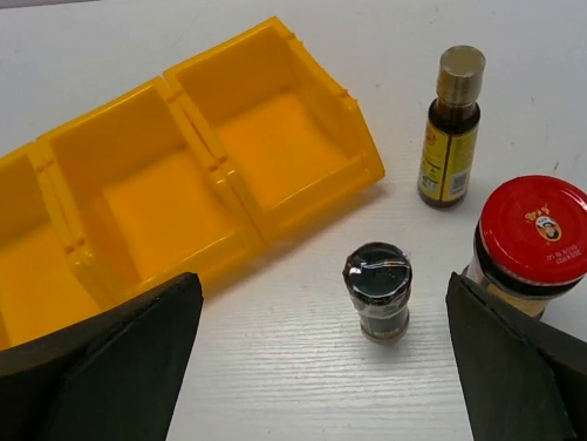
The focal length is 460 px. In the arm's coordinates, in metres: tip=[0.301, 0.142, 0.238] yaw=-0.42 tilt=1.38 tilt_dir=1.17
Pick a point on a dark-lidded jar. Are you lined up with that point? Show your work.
Dark-lidded jar: pixel (377, 287)
Where the gripper would land, going straight down: (370, 396)
Offset right in the picture: about 0.013 m
Offset up in the picture: about 0.045 m
Picture right, in the arm's axes = (cos(yaw), sin(yaw)) = (cos(-0.42), sin(-0.42)) = (0.913, -0.408)
Picture up, in the arm's axes = (-sin(yaw), cos(yaw)) = (0.408, 0.913)
Move = offset right * picture right + offset up * picture up = 0.013 * (0.913, -0.408) + 0.045 * (0.408, 0.913) = (0.030, 0.036) m
Goal = tip + move = (0.301, 0.142) + (0.030, 0.036) = (0.331, 0.178) m
Length of the move = sqrt(0.030^2 + 0.036^2) = 0.047 m
Lined up (within 0.02 m)? 0.047 >= 0.02, so no
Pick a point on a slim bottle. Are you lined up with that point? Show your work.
Slim bottle: pixel (451, 134)
Where the gripper would land, going straight down: (370, 396)
Offset right in the picture: about 0.069 m
Offset up in the picture: about 0.160 m
Picture right, in the arm's axes = (cos(yaw), sin(yaw)) = (cos(-0.42), sin(-0.42)) = (0.913, -0.408)
Picture up, in the arm's axes = (-sin(yaw), cos(yaw)) = (0.408, 0.913)
Move = offset right * picture right + offset up * picture up = 0.069 * (0.913, -0.408) + 0.160 * (0.408, 0.913) = (0.128, 0.118) m
Goal = tip + move = (0.301, 0.142) + (0.128, 0.118) = (0.429, 0.260) m
Length of the move = sqrt(0.128^2 + 0.118^2) = 0.174 m
Lined up (within 0.02 m)? 0.174 >= 0.02, so no
